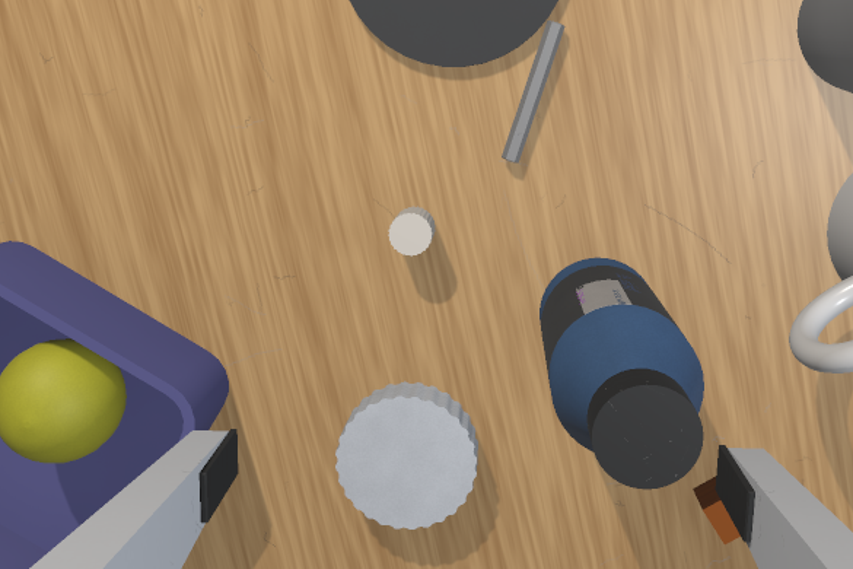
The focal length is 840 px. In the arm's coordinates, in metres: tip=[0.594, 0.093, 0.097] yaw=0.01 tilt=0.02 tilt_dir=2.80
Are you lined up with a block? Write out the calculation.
Block: at (716, 511)
Where the gripper would land: (490, 247)
Offset right in the picture ≈ 0.095 m
Offset up in the picture ≈ -0.102 m
Picture right, in the arm's axes = (cos(yaw), sin(yaw)) = (cos(0.01), sin(0.01)) = (1.000, 0.010)
Picture up, in the arm's axes = (-sin(yaw), cos(yaw)) = (-0.010, 1.000)
Move = offset right * picture right + offset up * picture up = 0.095 * (1.000, 0.010) + (-0.102) * (-0.010, 1.000) = (0.096, -0.101) m
Goal = tip + move = (0.594, 0.093) + (0.096, -0.101) = (0.690, -0.008) m
Distance to move = sqrt(0.096^2 + (-0.101)^2) = 0.139 m
Lined up (within 0.02 m)? 0.139 >= 0.02, so no
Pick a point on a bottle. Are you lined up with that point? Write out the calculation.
Bottle: at (621, 374)
Where the gripper would land: (490, 247)
Offset right in the picture ≈ 0.039 m
Offset up in the picture ≈ -0.012 m
Picture right, in the arm's axes = (cos(yaw), sin(yaw)) = (cos(0.01), sin(0.01)) = (1.000, 0.010)
Picture up, in the arm's axes = (-sin(yaw), cos(yaw)) = (-0.010, 1.000)
Move = offset right * picture right + offset up * picture up = 0.039 * (1.000, 0.010) + (-0.012) * (-0.010, 1.000) = (0.039, -0.012) m
Goal = tip + move = (0.594, 0.093) + (0.039, -0.012) = (0.633, 0.081) m
Distance to move = sqrt(0.039^2 + (-0.012)^2) = 0.041 m
Lined up (within 0.02 m)? 0.041 >= 0.02, so no
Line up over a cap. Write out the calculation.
Cap: at (411, 231)
Where the gripper would land: (490, 247)
Offset right in the picture ≈ -0.030 m
Offset up in the picture ≈ 0.008 m
Picture right, in the arm's axes = (cos(yaw), sin(yaw)) = (cos(0.01), sin(0.01)) = (1.000, 0.010)
Picture up, in the arm's axes = (-sin(yaw), cos(yaw)) = (-0.010, 1.000)
Move = offset right * picture right + offset up * picture up = -0.030 * (1.000, 0.010) + 0.008 * (-0.010, 1.000) = (-0.030, 0.008) m
Goal = tip + move = (0.594, 0.093) + (-0.030, 0.008) = (0.564, 0.101) m
Distance to move = sqrt((-0.030)^2 + 0.008^2) = 0.031 m
Already lined up (within 0.02 m)? 0.031 >= 0.02, so no
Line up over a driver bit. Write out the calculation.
Driver bit: at (532, 91)
Where the gripper would land: (490, 247)
Offset right in the picture ≈ 0.015 m
Offset up in the picture ≈ 0.064 m
Picture right, in the arm's axes = (cos(yaw), sin(yaw)) = (cos(0.01), sin(0.01)) = (1.000, 0.010)
Picture up, in the arm's axes = (-sin(yaw), cos(yaw)) = (-0.010, 1.000)
Move = offset right * picture right + offset up * picture up = 0.015 * (1.000, 0.010) + 0.064 * (-0.010, 1.000) = (0.014, 0.064) m
Goal = tip + move = (0.594, 0.093) + (0.014, 0.064) = (0.608, 0.157) m
Distance to move = sqrt(0.014^2 + 0.064^2) = 0.066 m
Already lined up (within 0.02 m)? 0.066 >= 0.02, so no
